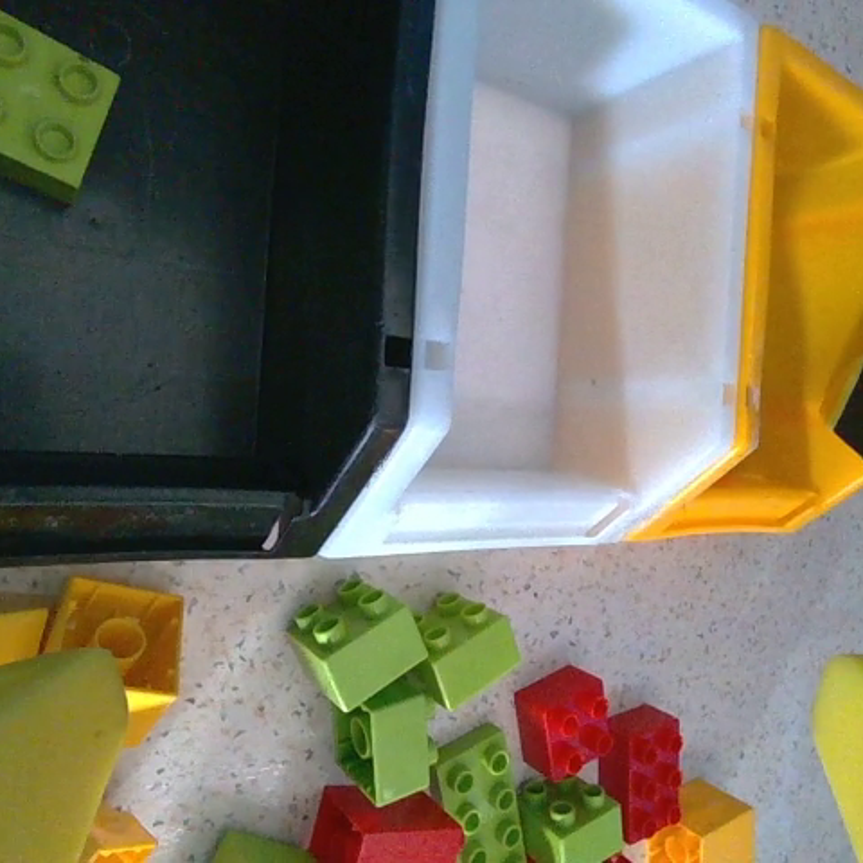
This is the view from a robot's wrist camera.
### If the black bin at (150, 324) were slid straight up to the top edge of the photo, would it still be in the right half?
no

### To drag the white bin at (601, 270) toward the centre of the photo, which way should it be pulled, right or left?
left

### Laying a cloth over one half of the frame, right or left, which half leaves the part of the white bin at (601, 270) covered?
right

